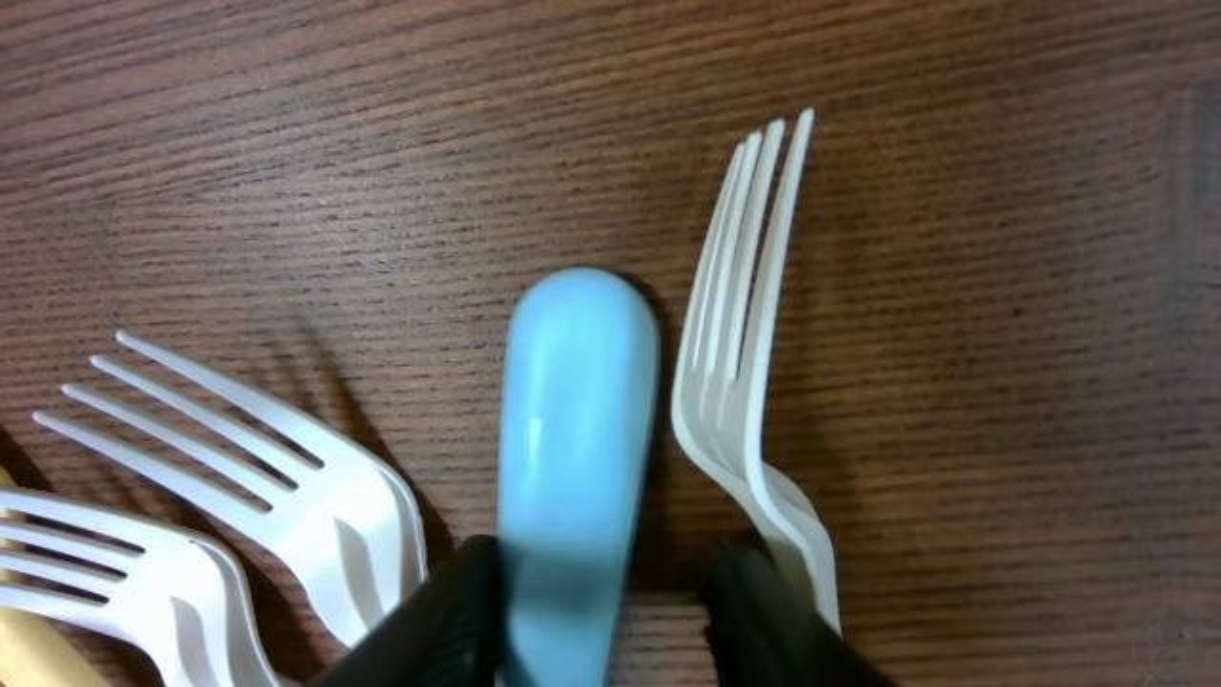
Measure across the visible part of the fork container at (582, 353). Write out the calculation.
True span ≈ 2.0 cm
Opposite edges: (501, 474), (642, 484)
Apparent span = √((642 - 501)² + (484 - 474)²) = 141 px
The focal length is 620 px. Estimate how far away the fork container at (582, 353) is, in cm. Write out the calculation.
Depth = focal length · true span / apparent span = 620 · 2.0 / 141 = 8.8 cm
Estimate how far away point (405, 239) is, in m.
0.100
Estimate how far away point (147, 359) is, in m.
0.109
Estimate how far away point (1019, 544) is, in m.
0.093
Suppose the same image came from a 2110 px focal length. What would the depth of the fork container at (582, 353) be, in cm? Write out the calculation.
Depth = focal length · true span / apparent span = 2110 · 2.0 / 141 = 29.9 cm
